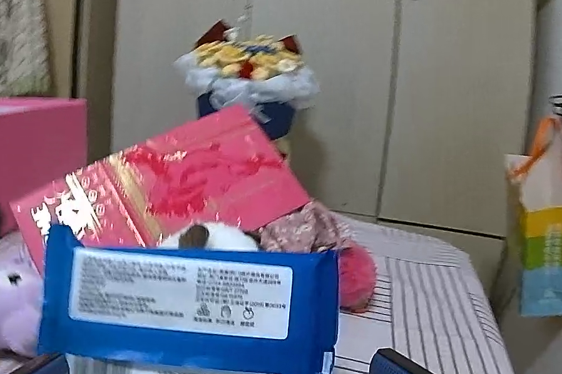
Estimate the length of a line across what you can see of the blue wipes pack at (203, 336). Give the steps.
Physical size ≈ 12.2 cm
Edge pixels: (41, 321), (333, 348)
Size in pixels = √((333 - 41)² + (348 - 321)²) = 293 px
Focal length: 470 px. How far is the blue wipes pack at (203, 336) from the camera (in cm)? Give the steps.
Depth = focal length · physical size / size in pixels = 470 · 12.2 / 293 = 19.6 cm
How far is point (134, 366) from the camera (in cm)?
18.0
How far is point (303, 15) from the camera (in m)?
0.98
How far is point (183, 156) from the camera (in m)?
0.30
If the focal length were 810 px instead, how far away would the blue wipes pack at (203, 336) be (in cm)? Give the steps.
Depth = focal length · physical size / size in pixels = 810 · 12.2 / 293 = 33.7 cm
